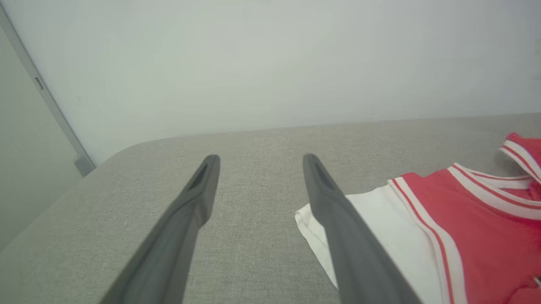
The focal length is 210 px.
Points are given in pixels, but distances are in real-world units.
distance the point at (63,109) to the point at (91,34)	30.8 centimetres.
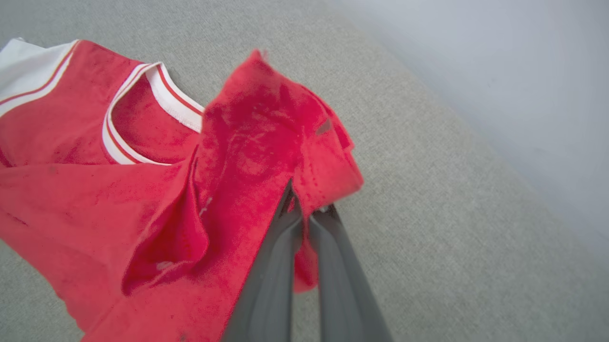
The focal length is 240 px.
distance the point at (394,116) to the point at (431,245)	12.6 centimetres.
